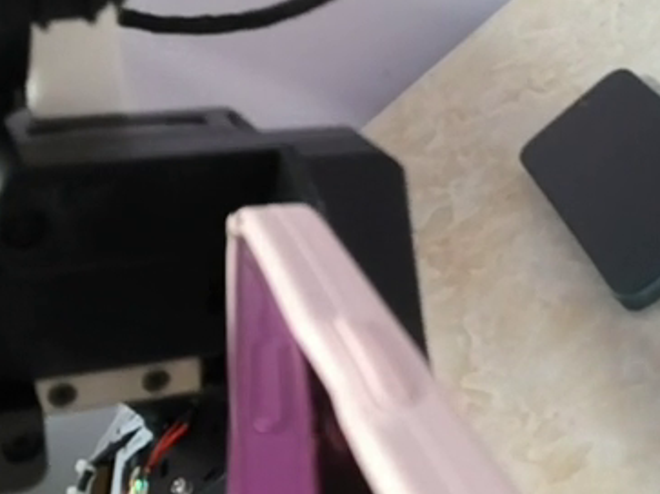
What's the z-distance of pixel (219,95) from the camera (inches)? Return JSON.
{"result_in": 27.0}
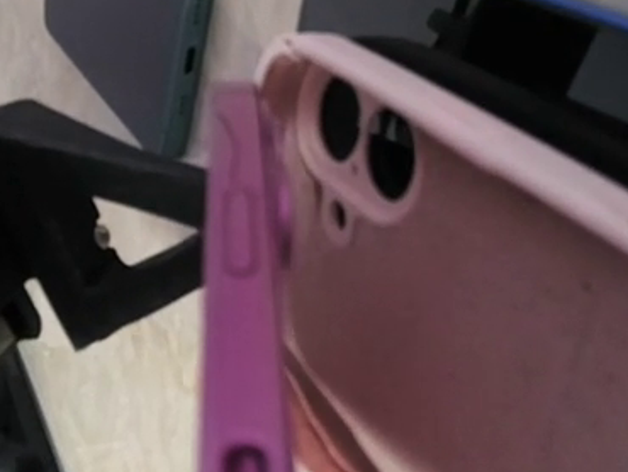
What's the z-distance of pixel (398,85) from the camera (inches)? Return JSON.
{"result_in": 5.1}
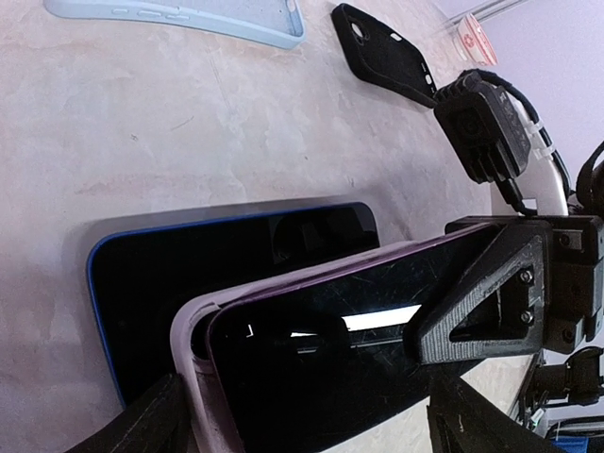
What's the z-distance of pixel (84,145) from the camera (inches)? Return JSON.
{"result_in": 3.9}
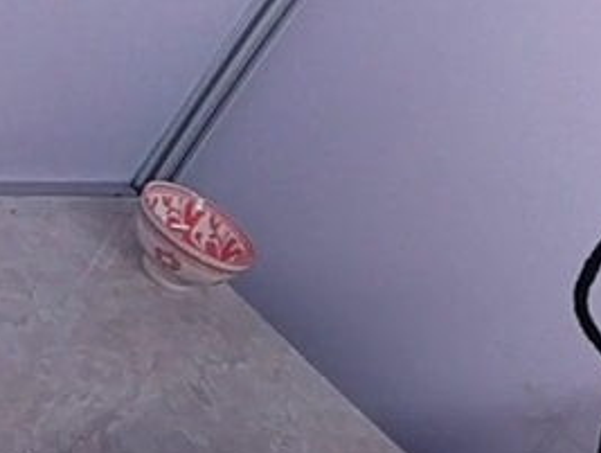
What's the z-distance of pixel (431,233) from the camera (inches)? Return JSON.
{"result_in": 30.1}
